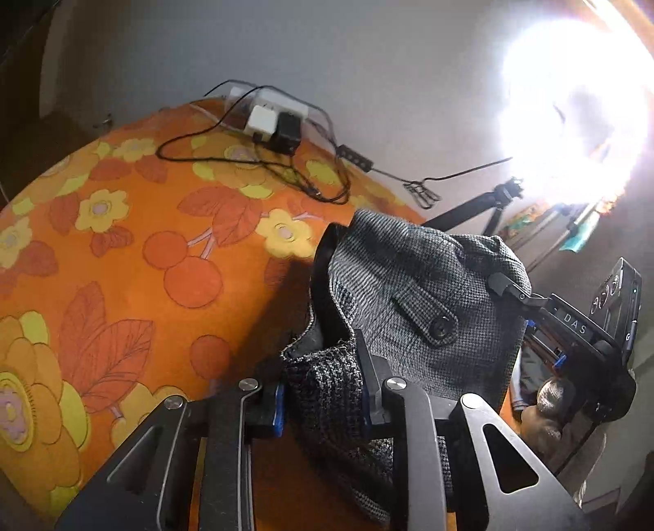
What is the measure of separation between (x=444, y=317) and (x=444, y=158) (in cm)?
31.7

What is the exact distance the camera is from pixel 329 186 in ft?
1.18

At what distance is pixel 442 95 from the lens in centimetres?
29.7

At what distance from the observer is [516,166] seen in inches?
12.75

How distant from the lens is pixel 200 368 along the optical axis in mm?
147

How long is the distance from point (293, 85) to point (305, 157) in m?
0.14

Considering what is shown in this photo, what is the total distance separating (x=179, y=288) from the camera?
171 millimetres

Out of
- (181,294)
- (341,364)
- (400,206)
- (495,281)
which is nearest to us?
(341,364)

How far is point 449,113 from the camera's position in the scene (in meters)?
0.31

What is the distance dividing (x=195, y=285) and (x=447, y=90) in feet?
1.43

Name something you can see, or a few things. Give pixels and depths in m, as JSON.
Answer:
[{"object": "orange flowered cloth", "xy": [123, 245], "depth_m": 0.162}]

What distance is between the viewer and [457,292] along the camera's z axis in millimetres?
195

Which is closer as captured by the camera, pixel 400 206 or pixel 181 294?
pixel 181 294

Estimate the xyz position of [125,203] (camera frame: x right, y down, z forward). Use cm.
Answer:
(-19.3, -6.6, 18.3)

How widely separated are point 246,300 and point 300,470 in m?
0.14

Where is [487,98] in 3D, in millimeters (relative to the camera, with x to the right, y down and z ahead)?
(265, -277, 265)

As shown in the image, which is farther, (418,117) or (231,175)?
(418,117)

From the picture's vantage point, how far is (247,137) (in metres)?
0.34
